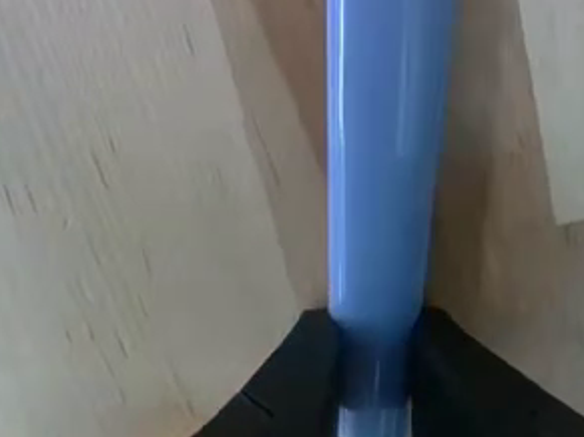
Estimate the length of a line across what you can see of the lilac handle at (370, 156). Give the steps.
Actual size ≈ 1.5 cm
Opposite edges: (328, 156), (438, 156)
Size in pixels = 438 − 328 = 110 px
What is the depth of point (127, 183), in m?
0.096
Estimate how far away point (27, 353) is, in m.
0.105
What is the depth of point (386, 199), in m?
0.086
